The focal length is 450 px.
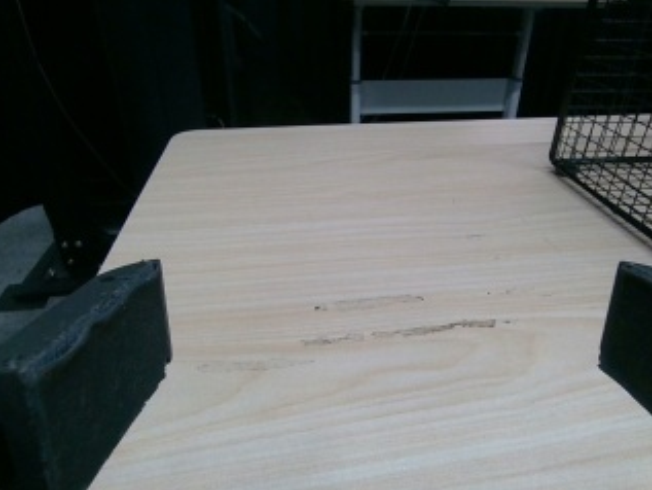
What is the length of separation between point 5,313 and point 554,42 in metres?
2.434

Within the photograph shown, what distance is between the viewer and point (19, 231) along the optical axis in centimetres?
163.8

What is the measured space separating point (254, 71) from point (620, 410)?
2065 mm

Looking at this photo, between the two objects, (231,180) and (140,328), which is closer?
(140,328)

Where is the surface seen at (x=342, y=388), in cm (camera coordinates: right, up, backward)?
(0.7, -6.1, -18.9)

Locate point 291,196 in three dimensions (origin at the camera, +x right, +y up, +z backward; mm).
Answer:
(-27, 38, -356)

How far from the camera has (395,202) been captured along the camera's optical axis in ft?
1.120

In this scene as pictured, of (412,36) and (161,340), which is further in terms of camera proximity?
(412,36)

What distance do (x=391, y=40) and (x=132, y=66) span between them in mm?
1204

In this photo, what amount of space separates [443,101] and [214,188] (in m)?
1.813

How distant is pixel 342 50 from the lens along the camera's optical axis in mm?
2037

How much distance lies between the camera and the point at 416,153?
0.429 m

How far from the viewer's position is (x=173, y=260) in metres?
0.281

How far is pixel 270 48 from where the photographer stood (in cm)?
197.4

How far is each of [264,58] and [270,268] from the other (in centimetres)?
192.9

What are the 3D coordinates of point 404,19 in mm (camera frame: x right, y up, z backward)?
(358, 1029, -2019)

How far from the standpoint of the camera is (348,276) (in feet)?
0.849

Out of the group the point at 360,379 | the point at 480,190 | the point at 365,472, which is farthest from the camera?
the point at 480,190

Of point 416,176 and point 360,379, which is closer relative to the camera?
point 360,379

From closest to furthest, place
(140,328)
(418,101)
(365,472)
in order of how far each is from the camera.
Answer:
(140,328) < (365,472) < (418,101)

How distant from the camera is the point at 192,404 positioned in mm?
185

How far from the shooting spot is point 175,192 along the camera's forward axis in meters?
0.367

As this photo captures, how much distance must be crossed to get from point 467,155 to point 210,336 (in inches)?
12.13
